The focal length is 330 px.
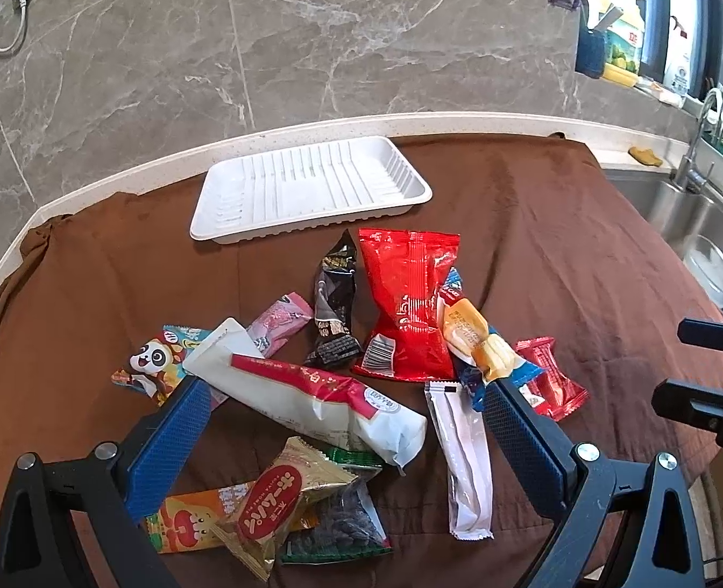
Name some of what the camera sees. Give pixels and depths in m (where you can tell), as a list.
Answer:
- red bag (408, 307)
- brown cloth (545, 221): 0.394 m
- empty white tray (311, 187): 0.483 m

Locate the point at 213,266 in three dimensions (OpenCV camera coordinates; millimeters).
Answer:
(-171, -32, 360)

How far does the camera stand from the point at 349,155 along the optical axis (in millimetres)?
507

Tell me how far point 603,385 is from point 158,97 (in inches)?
27.07

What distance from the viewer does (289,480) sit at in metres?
0.179

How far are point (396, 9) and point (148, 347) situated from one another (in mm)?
555

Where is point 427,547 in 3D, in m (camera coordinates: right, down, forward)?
(0.046, 0.168, 0.171)

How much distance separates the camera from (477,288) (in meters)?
0.318

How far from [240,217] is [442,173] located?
31.2 centimetres

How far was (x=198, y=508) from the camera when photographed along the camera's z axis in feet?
0.599

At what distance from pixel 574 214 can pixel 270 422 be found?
470 mm

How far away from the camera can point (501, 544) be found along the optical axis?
166 mm

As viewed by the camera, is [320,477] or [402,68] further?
[402,68]

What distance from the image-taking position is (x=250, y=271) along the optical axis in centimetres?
35.0

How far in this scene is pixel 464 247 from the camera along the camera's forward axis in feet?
1.184

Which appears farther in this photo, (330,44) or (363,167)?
(363,167)

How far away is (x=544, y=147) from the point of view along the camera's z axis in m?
0.566

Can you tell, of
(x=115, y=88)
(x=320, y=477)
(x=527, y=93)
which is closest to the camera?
(x=320, y=477)
